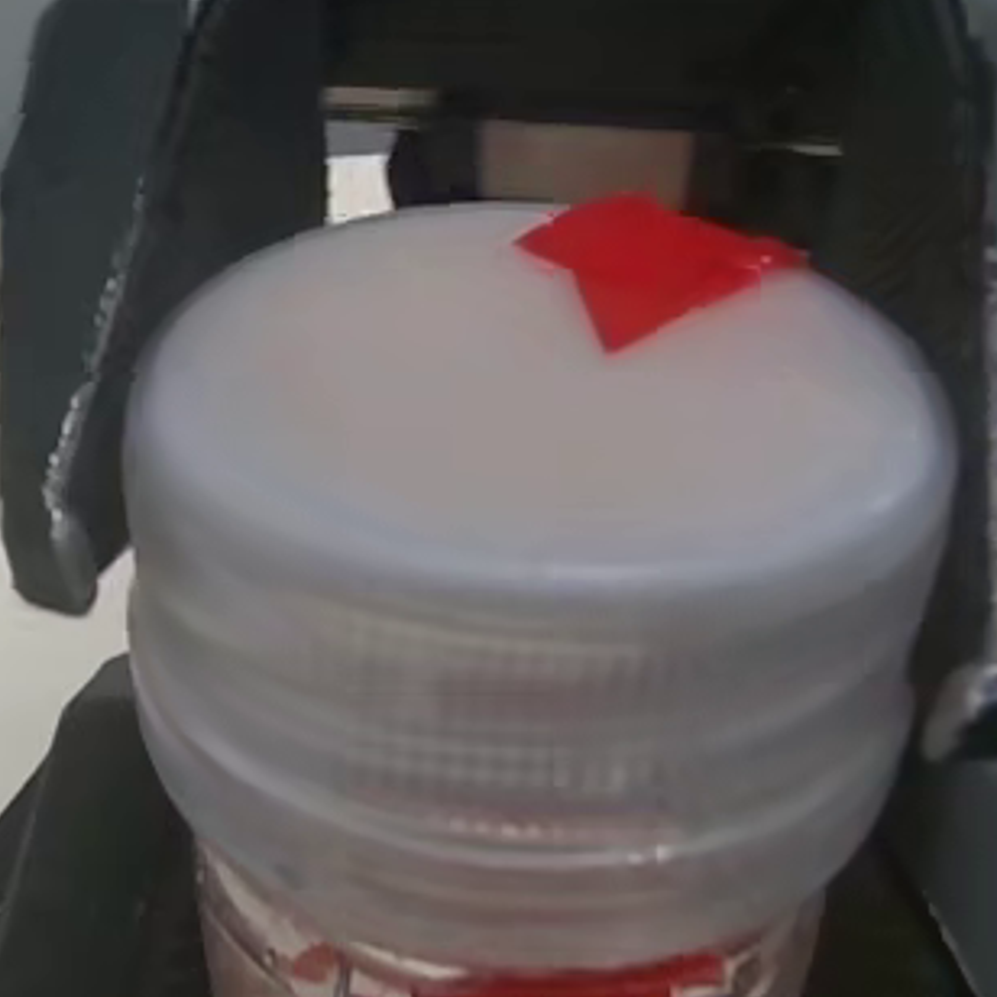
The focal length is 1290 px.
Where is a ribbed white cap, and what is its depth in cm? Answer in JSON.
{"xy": [623, 681], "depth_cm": 5.0}
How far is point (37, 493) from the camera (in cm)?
6.2
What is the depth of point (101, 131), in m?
0.071
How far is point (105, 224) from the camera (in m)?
0.067
